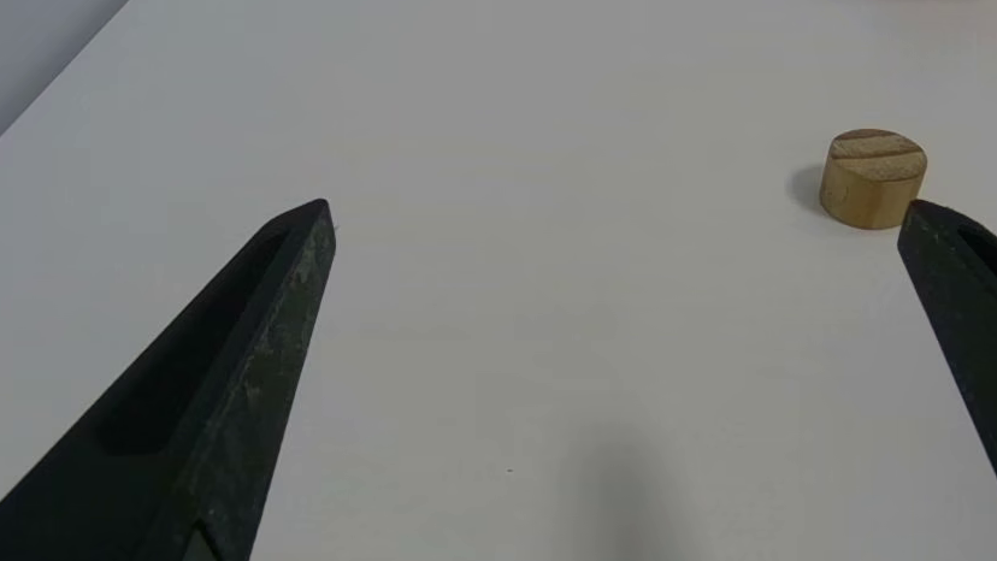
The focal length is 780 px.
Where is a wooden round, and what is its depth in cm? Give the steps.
Position in the image: (873, 178)
Edges: (860, 227), (884, 130)
Span in pixels = sqrt((884 - 860)**2 + (227 - 130)**2) = 100 px
True span ~ 3.5 cm
Depth = focal length * true span / span in pixels = 780 * 3.5 / 100 = 27.3 cm
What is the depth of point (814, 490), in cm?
19.4
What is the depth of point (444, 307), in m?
0.246
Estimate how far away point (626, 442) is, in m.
0.207
